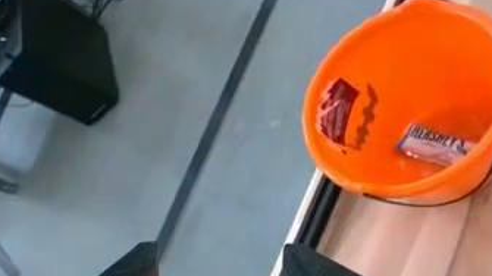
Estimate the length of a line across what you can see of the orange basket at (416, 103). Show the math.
Physical span ≈ 16.6 cm
Opposite edges: (380, 198), (446, 0)
Span in the image = √((446 − 380)² + (198 − 0)²) = 209 px
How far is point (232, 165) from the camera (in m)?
1.80
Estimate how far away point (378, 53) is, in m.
0.44
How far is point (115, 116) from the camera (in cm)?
245.9
